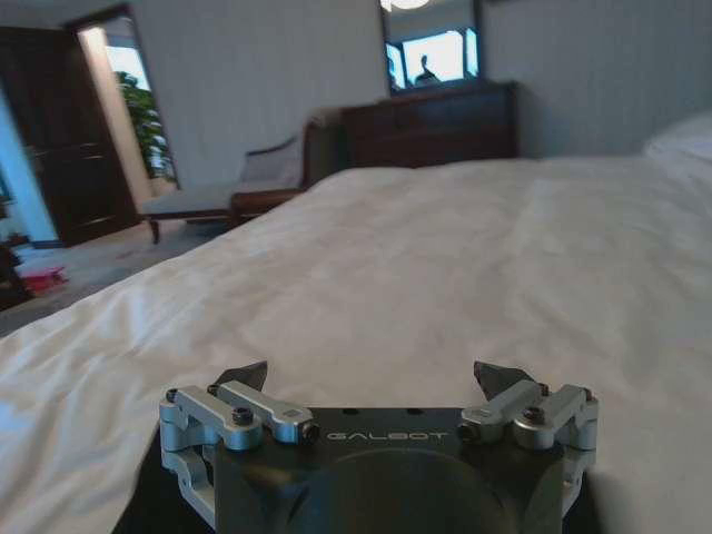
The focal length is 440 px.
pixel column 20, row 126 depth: 3.91 m
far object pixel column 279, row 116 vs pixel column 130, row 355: pixel column 279, row 116
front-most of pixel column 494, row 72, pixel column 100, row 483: pixel column 100, row 483
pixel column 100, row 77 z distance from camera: 4.51 m
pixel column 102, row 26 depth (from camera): 4.24 m
